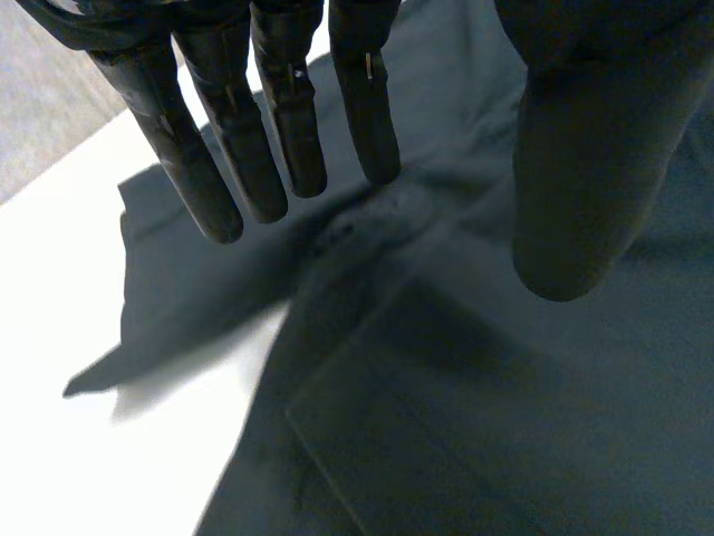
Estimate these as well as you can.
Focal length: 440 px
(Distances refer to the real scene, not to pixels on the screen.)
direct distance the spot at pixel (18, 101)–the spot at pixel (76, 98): 7 centimetres
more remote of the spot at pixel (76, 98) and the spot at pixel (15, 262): The spot at pixel (76, 98)
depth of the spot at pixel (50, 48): 56 centimetres
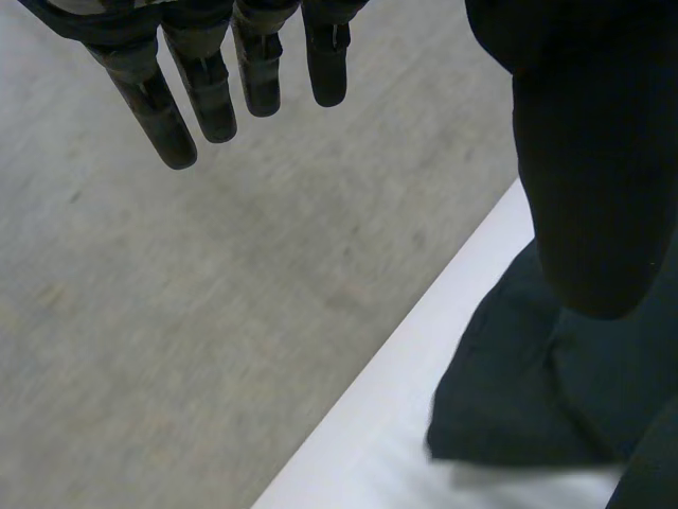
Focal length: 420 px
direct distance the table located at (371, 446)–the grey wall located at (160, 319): 34 centimetres
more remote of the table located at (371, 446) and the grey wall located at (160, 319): The grey wall
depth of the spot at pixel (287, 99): 69 centimetres
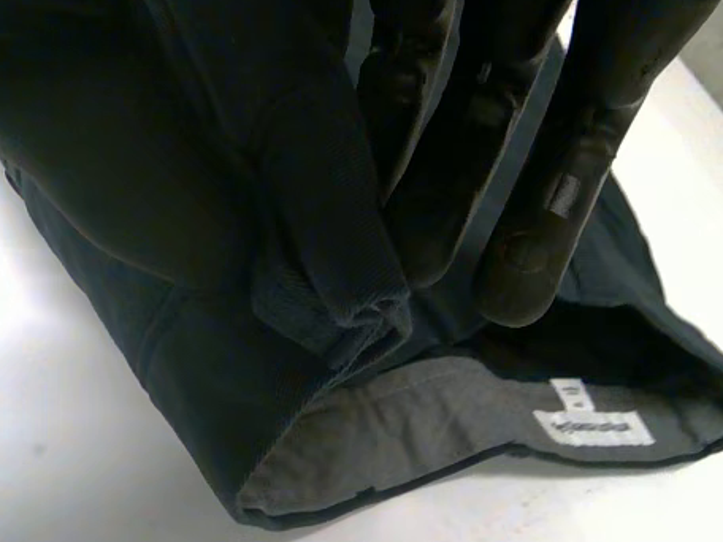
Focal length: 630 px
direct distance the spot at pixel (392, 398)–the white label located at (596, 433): 10 centimetres
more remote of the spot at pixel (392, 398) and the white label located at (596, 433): The white label located at (596, 433)
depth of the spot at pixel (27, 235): 20 centimetres
